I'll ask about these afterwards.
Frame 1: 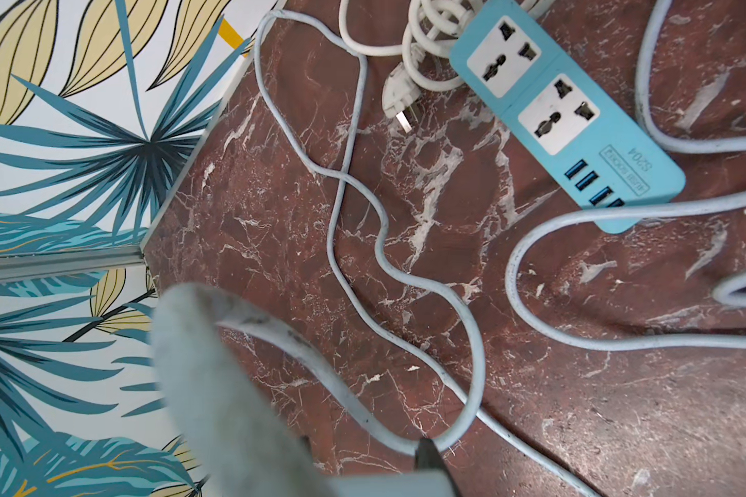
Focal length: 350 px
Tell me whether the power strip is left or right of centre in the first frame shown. right
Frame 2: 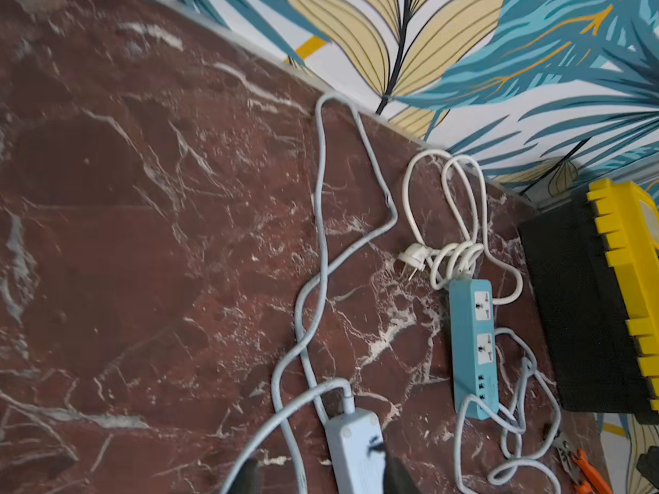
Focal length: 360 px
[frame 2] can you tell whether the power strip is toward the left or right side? right
